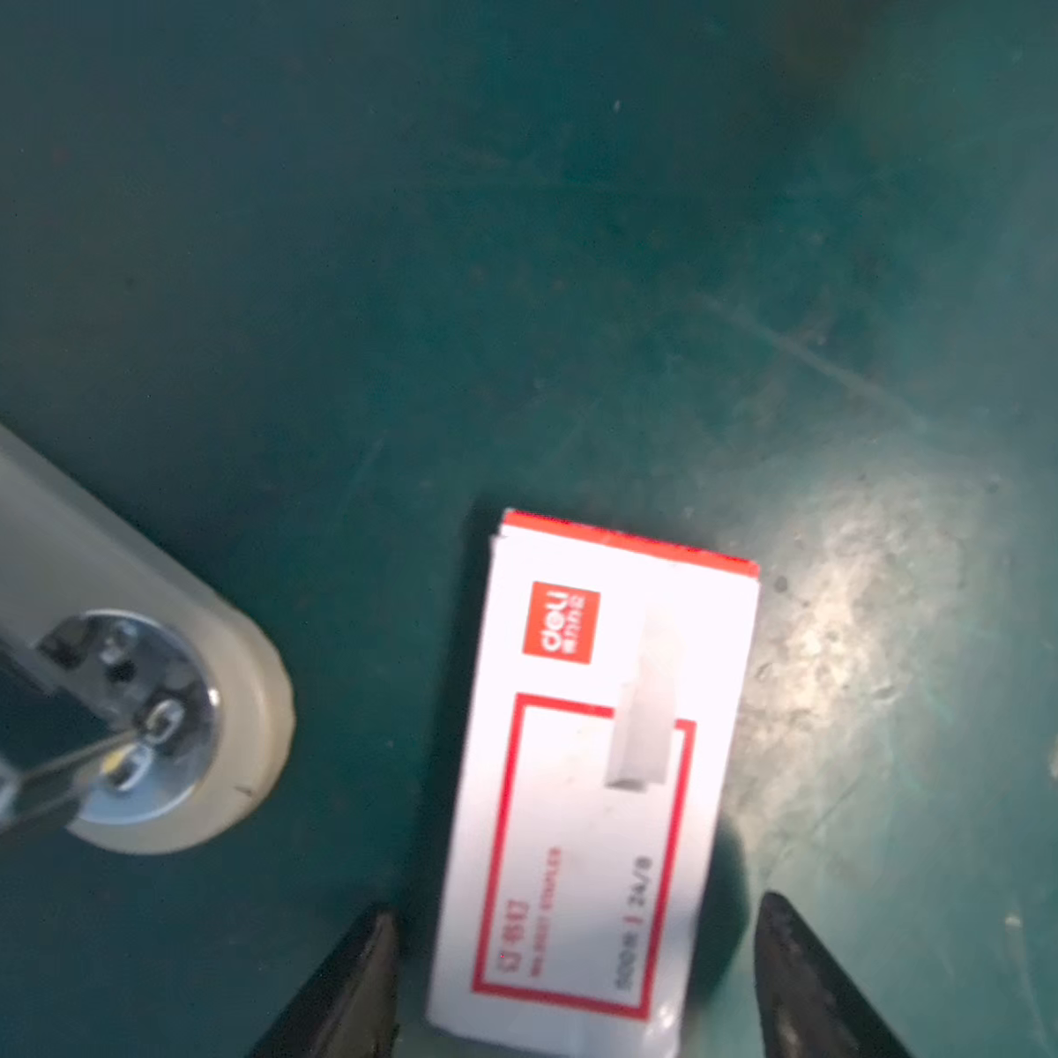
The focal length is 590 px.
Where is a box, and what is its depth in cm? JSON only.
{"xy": [615, 641], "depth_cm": 8.3}
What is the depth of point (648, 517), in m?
0.094
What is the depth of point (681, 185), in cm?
9.2
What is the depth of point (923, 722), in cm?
10.0
